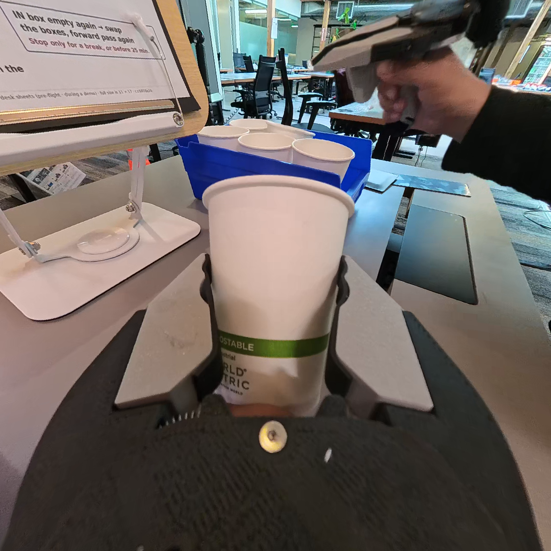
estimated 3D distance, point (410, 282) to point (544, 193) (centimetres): 20.4
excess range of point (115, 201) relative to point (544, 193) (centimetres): 12.8
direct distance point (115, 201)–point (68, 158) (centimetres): 25.6
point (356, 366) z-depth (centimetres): 6.9
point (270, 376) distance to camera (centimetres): 10.9
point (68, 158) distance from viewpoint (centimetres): 19.9
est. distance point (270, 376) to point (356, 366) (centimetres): 5.3
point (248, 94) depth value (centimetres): 328.7
